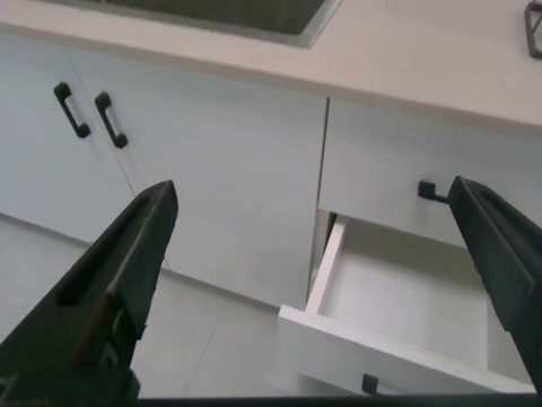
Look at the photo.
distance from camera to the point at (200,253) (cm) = 80.1
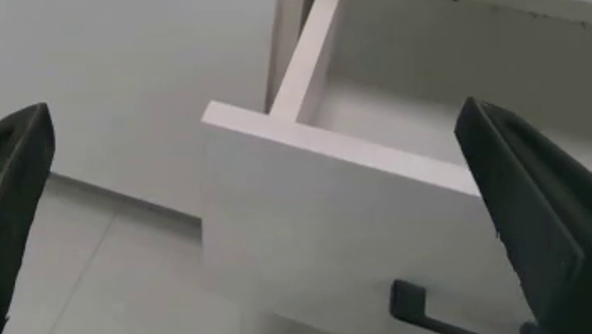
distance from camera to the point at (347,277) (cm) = 36.4
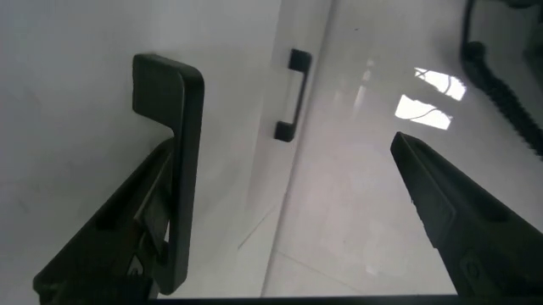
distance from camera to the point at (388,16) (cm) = 37.4
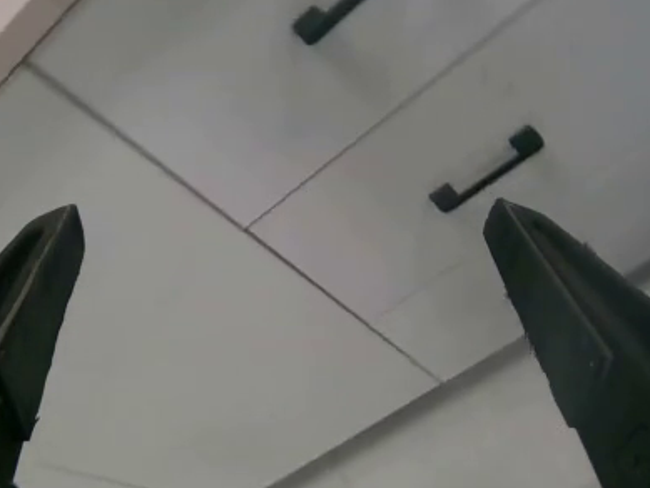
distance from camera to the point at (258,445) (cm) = 62.6
